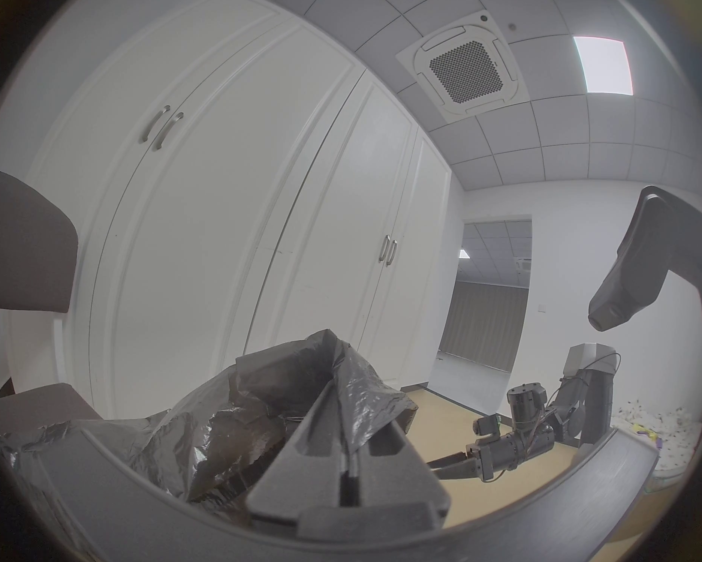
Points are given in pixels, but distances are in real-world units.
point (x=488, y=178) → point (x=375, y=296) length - 103.4 in.
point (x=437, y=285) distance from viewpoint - 83.3 in.
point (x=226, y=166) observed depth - 14.7 in.
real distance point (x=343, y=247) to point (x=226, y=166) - 15.9 in.
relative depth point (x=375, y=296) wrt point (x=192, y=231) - 14.8 in.
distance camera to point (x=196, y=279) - 14.4 in.
